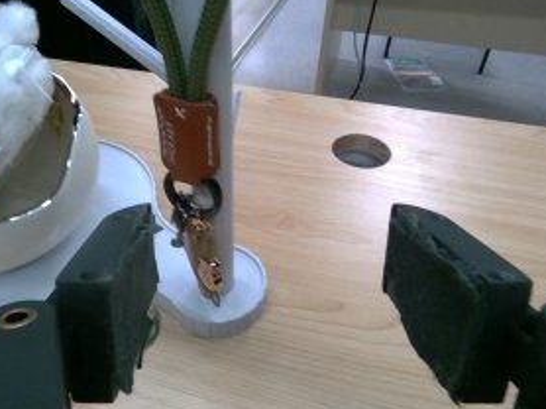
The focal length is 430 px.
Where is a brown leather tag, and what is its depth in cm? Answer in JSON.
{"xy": [187, 118], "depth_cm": 15.5}
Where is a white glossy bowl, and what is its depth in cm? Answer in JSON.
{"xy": [34, 213], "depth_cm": 21.3}
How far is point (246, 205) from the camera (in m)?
0.317
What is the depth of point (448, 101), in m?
1.667
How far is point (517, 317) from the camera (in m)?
0.069
